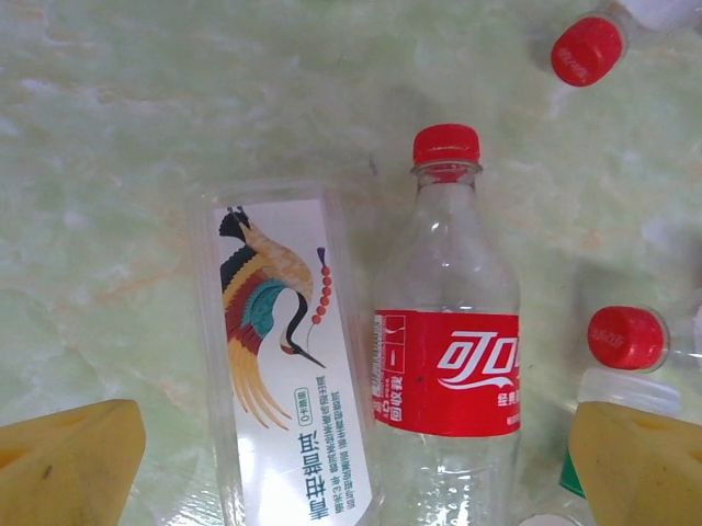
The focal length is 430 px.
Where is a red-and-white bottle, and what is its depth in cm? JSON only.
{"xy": [446, 289], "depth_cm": 17.0}
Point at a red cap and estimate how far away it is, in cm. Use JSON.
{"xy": [588, 49], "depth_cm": 21.0}
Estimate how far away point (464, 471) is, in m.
0.162
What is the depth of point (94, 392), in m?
0.192
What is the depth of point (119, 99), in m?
0.208
